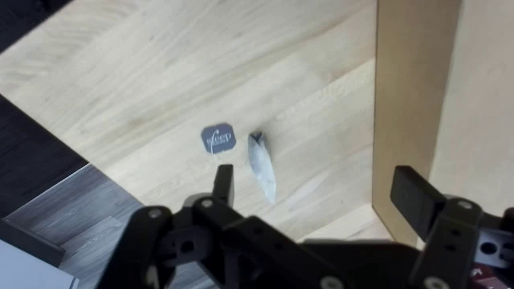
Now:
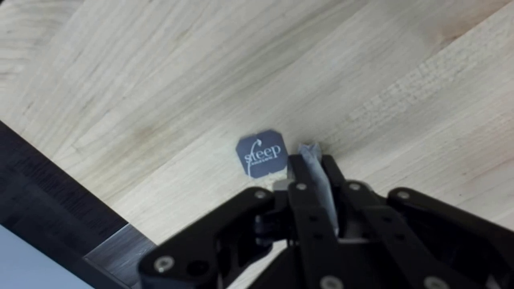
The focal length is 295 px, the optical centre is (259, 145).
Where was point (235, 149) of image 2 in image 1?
[200, 135]
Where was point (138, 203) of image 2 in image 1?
[126, 169]
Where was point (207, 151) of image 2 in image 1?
[180, 136]
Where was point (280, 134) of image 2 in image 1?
[231, 126]
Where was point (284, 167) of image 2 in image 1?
[232, 148]
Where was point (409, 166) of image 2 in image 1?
[309, 149]
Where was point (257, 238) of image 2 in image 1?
on the gripper
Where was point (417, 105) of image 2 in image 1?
[315, 113]
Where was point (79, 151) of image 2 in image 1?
[83, 133]
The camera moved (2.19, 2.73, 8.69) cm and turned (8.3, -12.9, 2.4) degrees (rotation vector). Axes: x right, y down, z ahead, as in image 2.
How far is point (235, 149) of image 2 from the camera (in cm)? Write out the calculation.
Same point in image 1: (200, 135)
Lens distortion: small
With the camera's turn undone = (200, 135) rotated by (-8.3, 12.9, -2.4) degrees = (268, 179)
Disparity in x = 268 - 235 = 33 px
Pixels from centre = 268 - 259 = 9 px
Depth = (focal length * move right - pixels from centre * move ahead) / disparity = (295 * 2.19 - 9 * 8.69) / 33 = (646.05 - 78.21) / 33 = 567.84 / 33 = 17.2 cm
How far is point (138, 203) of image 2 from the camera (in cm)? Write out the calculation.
Same point in image 1: (126, 169)
Lens distortion: small
With the camera's turn undone = (126, 169) rotated by (-8.3, 12.9, -2.4) degrees = (200, 214)
Disparity in x = 200 - 138 = 62 px
Pixels from centre = 200 - 259 = -59 px
Depth = (focal length * move right - pixels from centre * move ahead) / disparity = (295 * 2.19 - (-59) * 8.69) / 62 = (646.05 - (-512.71)) / 62 = 1158.76 / 62 = 18.7 cm
